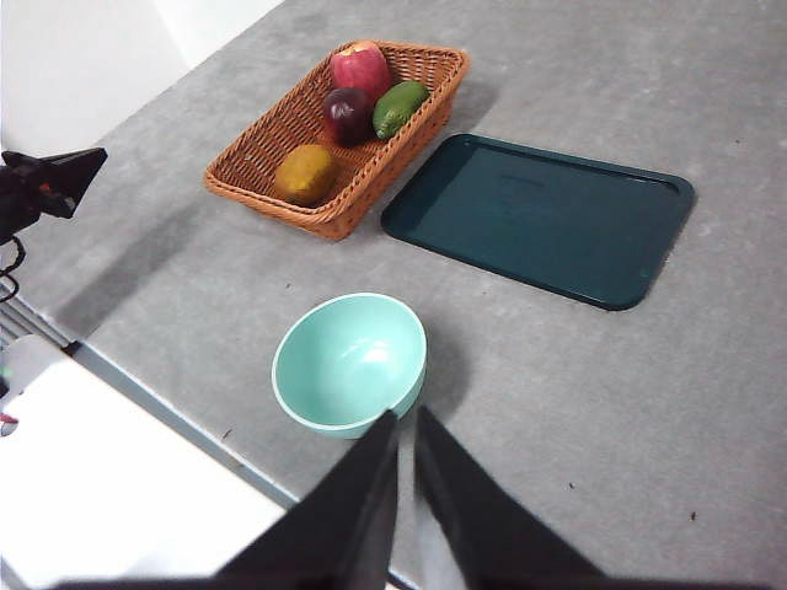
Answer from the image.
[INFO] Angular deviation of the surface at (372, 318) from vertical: 17°
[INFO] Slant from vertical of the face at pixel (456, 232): 90°
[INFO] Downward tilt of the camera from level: 49°
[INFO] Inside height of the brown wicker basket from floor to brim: 2.1 inches
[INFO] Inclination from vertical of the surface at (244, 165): 17°
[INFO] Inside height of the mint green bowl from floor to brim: 2.2 inches
